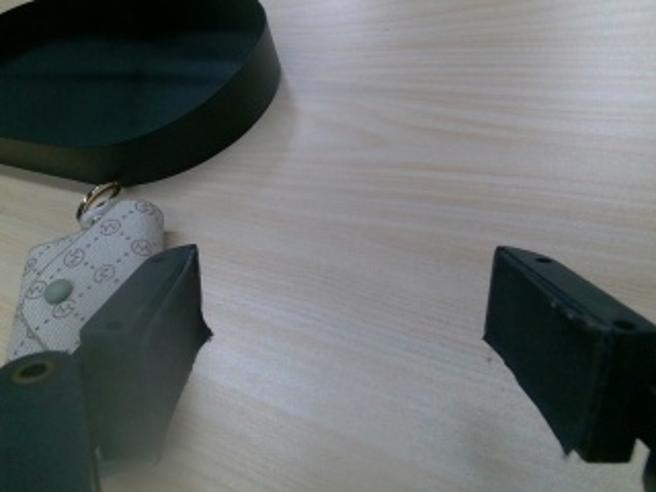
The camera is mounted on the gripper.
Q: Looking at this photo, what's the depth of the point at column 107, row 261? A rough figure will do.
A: 17 centimetres.
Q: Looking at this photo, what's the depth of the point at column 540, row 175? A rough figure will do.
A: 19 centimetres.
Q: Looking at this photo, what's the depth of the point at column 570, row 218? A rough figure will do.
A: 17 centimetres.
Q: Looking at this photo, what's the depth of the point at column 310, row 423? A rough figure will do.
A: 15 centimetres.
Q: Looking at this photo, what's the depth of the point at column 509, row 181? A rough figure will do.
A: 19 centimetres.
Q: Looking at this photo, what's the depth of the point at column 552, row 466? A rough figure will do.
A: 13 centimetres.
